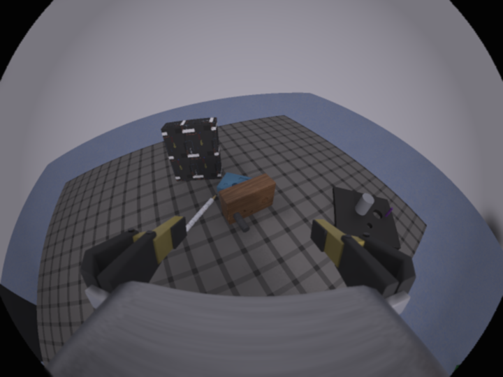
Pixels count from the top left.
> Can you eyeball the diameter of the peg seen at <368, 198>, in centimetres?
3
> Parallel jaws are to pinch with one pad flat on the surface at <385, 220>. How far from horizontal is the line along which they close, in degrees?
89
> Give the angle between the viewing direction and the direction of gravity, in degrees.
46
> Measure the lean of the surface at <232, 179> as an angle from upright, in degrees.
90
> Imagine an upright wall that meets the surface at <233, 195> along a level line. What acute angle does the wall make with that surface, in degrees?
90
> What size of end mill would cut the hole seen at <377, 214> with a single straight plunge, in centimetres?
3
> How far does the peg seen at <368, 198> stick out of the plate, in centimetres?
4
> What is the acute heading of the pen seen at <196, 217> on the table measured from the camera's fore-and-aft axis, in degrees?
26
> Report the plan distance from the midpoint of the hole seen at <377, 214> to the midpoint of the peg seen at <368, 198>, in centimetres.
6
